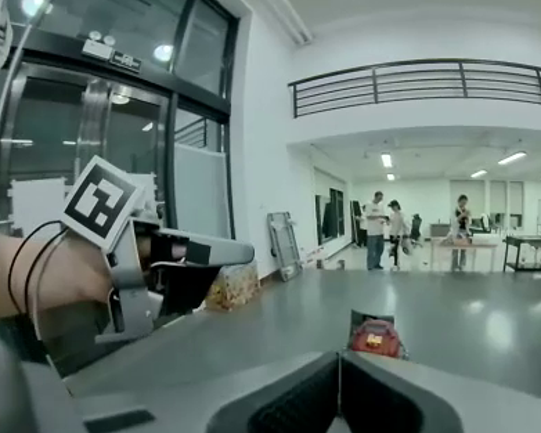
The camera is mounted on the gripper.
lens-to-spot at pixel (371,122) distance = 3.1 m
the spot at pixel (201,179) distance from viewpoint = 2.8 m
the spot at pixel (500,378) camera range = 0.5 m
